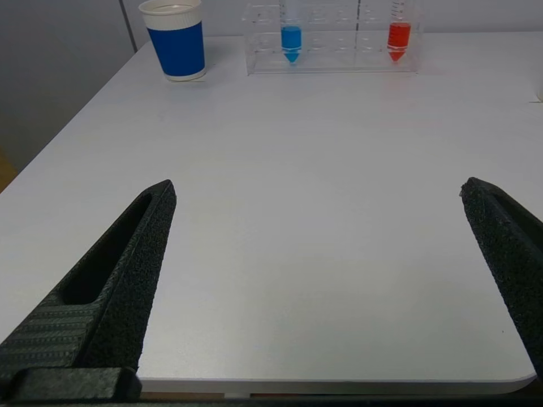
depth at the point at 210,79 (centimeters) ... 51.3
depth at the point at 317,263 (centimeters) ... 26.1
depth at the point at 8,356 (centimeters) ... 6.6
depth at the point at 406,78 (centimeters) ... 48.0
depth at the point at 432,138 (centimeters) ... 36.9
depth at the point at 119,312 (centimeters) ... 8.0
